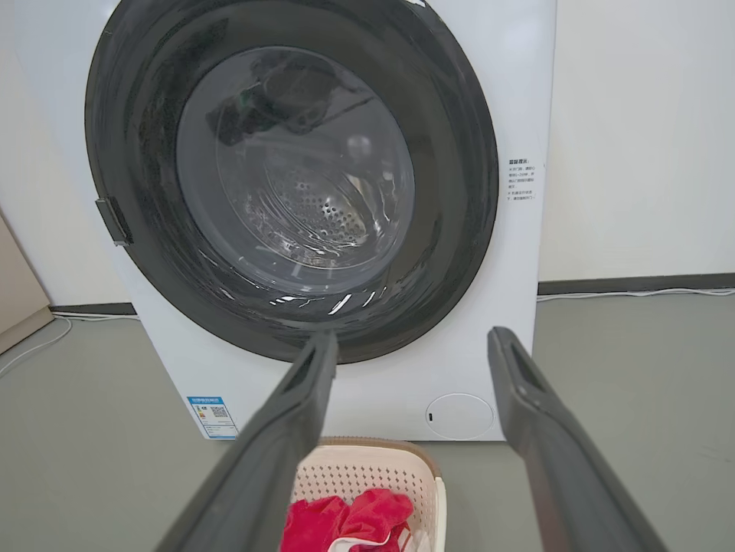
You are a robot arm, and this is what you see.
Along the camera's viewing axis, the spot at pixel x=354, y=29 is 40.7 centimetres out.
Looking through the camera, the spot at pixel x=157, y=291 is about 62.4 centimetres away.
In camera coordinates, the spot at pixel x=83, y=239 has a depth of 136.9 centimetres.
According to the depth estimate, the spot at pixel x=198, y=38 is 45.0 centimetres from the camera.
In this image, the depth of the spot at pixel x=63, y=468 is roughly 81.1 centimetres.
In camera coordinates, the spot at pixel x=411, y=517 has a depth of 50.7 centimetres.
